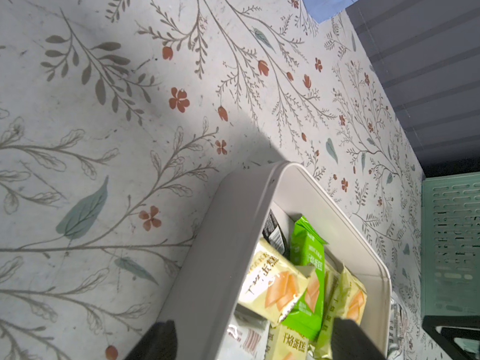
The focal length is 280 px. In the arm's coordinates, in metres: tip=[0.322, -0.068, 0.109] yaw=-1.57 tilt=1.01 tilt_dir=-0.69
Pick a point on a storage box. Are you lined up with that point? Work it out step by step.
Storage box: at (199, 303)
Going straight down, the gripper lands at: (134, 301)
Gap right in the image ≈ 0.021 m
Gap up in the image ≈ 0.001 m
Image right, in the arm's axes = (cos(yaw), sin(yaw)) = (cos(-1.57), sin(-1.57)) = (0.001, -1.000)
Image up, in the arm's axes = (-sin(yaw), cos(yaw)) = (1.000, 0.001)
Move = gap right · image right + gap up · image up = 0.021 · (0.001, -1.000) + 0.001 · (1.000, 0.001) = (0.001, -0.021) m
Target = tip + move = (0.322, -0.068) + (0.001, -0.021) = (0.323, -0.089) m
Distance to move = √(0.001² + (-0.021)²) = 0.021 m
Lined up (within 0.02 m)? 0.021 ≥ 0.02, so no
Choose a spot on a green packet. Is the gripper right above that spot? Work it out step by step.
Green packet: at (307, 251)
Going straight down, the gripper lands at: (134, 301)
Gap right in the image ≈ 0.137 m
Gap up in the image ≈ 0.025 m
Image right, in the arm's axes = (cos(yaw), sin(yaw)) = (cos(-1.57), sin(-1.57)) = (0.001, -1.000)
Image up, in the arm's axes = (-sin(yaw), cos(yaw)) = (1.000, 0.001)
Move = gap right · image right + gap up · image up = 0.137 · (0.001, -1.000) + 0.025 · (1.000, 0.001) = (0.025, -0.137) m
Target = tip + move = (0.322, -0.068) + (0.025, -0.137) = (0.347, -0.205) m
Distance to move = √(0.025² + (-0.137)²) = 0.139 m
Lined up (within 0.02 m)? 0.139 ≥ 0.02, so no
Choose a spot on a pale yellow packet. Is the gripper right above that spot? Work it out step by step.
Pale yellow packet: at (274, 286)
Going straight down, the gripper lands at: (134, 301)
Gap right in the image ≈ 0.083 m
Gap up in the image ≈ 0.004 m
Image right, in the arm's axes = (cos(yaw), sin(yaw)) = (cos(-1.57), sin(-1.57)) = (0.001, -1.000)
Image up, in the arm's axes = (-sin(yaw), cos(yaw)) = (1.000, 0.001)
Move = gap right · image right + gap up · image up = 0.083 · (0.001, -1.000) + 0.004 · (1.000, 0.001) = (0.004, -0.083) m
Target = tip + move = (0.322, -0.068) + (0.004, -0.083) = (0.326, -0.151) m
Distance to move = √(0.004² + (-0.083)²) = 0.083 m
Lined up (within 0.02 m)? 0.083 ≥ 0.02, so no
